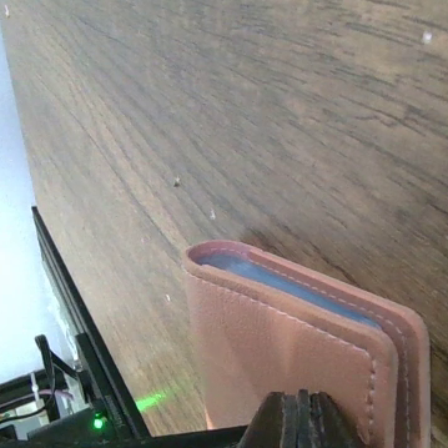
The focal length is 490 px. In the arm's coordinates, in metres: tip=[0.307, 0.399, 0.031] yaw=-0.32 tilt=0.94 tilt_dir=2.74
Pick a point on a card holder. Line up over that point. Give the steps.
Card holder: at (276, 325)
Spot straight below the gripper: (301, 418)
Offset right in the image ≈ -0.010 m
Offset up in the image ≈ 0.016 m
Image right, in the arm's axes = (cos(yaw), sin(yaw)) = (cos(-0.32), sin(-0.32)) = (0.949, -0.315)
Image up, in the arm's axes = (-sin(yaw), cos(yaw)) = (0.315, 0.949)
Move = offset right × image right + offset up × image up = -0.010 × (0.949, -0.315) + 0.016 × (0.315, 0.949) = (-0.004, 0.018) m
New position = tip + move = (0.307, 0.399) + (-0.004, 0.018) = (0.303, 0.417) m
Length of the move = √((-0.004)² + 0.018²) = 0.018 m
Lined up before the move (within 0.02 m)? 0.018 < 0.02, so yes
